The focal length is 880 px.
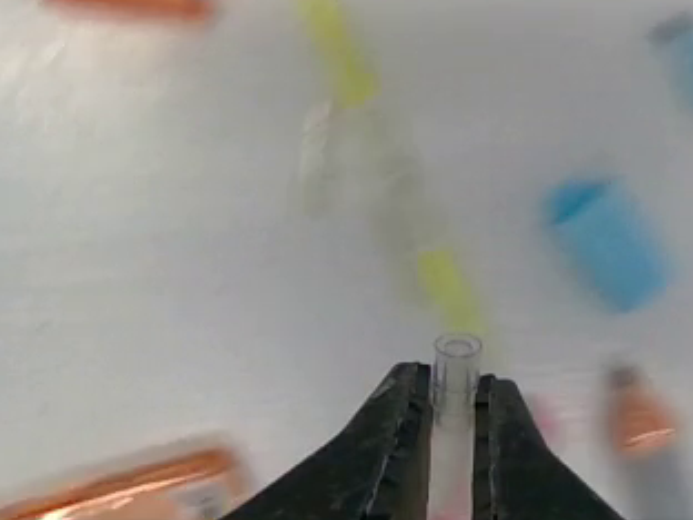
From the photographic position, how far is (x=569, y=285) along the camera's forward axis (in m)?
0.26

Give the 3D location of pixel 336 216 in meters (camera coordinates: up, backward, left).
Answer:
(0.012, -0.251, 0.002)

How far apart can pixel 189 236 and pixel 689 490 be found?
18.4cm

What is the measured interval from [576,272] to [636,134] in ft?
0.15

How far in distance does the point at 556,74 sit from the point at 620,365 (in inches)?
3.74

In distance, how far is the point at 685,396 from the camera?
0.906ft

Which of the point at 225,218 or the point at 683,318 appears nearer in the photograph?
the point at 225,218

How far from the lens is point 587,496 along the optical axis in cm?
8.7

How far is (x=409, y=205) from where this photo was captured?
0.25 meters

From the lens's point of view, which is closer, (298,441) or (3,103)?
(3,103)

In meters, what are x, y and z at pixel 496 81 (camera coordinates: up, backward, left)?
(0.051, -0.246, -0.043)

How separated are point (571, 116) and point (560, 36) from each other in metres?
0.02

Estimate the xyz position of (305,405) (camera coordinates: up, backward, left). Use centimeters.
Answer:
(-4.4, -26.4, 1.2)

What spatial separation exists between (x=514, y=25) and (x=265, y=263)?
9.7cm

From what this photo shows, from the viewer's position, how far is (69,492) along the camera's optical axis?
257 mm

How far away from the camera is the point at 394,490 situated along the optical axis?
0.09 meters

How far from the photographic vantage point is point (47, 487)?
26.0cm

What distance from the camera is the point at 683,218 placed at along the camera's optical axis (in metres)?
0.26

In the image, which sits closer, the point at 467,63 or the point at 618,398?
the point at 467,63

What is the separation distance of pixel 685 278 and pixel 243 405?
14.2 centimetres

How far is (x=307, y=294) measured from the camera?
256mm
